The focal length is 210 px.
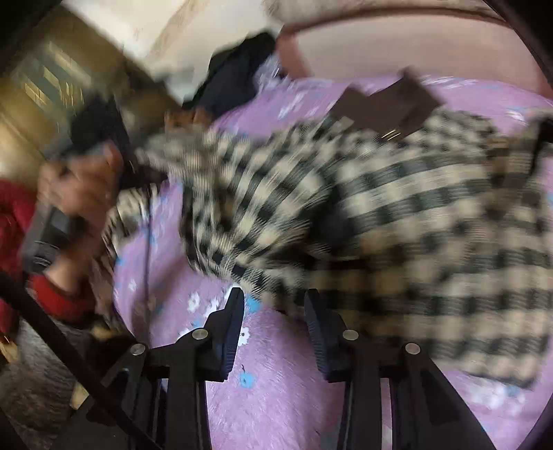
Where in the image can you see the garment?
[397,215]

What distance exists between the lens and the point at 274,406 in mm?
141

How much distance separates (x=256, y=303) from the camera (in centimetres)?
20.8

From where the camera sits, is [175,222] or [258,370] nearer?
[258,370]

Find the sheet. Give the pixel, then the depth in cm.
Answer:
[277, 380], 15.5 cm

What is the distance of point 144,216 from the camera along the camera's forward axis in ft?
1.665

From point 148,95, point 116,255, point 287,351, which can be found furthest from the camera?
point 148,95

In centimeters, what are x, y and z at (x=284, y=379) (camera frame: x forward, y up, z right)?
(15.3, -12.0, 1.0)

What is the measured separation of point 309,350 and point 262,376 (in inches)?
2.05

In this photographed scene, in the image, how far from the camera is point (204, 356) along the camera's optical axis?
70 millimetres

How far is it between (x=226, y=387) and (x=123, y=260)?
489mm

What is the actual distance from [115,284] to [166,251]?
0.269m

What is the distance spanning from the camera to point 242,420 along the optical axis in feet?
0.470

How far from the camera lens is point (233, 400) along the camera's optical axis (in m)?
0.160

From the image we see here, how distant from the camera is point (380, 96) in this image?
24.5cm

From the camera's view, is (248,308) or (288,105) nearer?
(248,308)

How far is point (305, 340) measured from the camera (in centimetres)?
16.4

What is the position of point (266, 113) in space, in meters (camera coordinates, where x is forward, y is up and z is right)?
(0.464, 0.311, -0.013)

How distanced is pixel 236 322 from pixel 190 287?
0.689 ft
